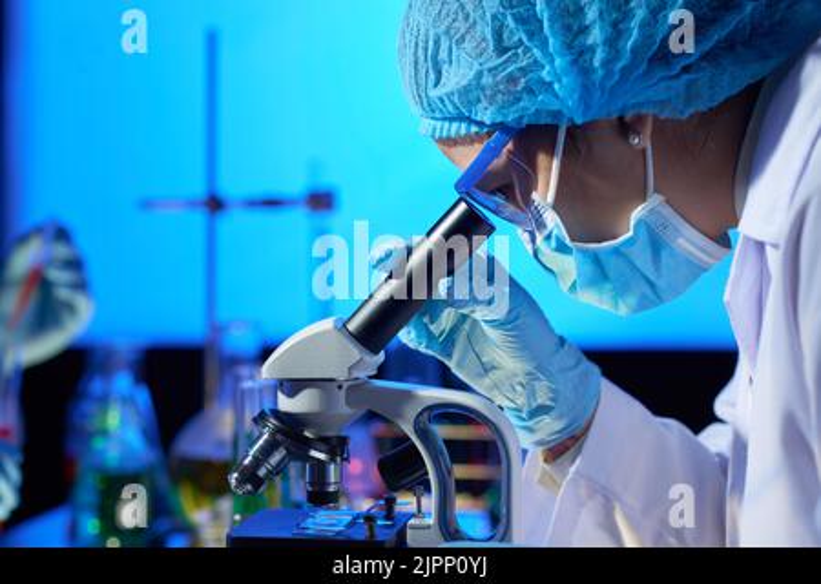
[request] ok so the microscope arm and the blue latex glove @ 504,349, which one is further away from the camera in this shot
[reply] The blue latex glove, I'd say.
[request] Now find how far the microscope arm @ 435,451 is from the blue latex glove @ 504,349. Give it in cm.
[reply] I get 15.4 cm.
[request] Looking at this photo, what's the depth of the blue face mask in cm?
[reply] 98.9 cm.
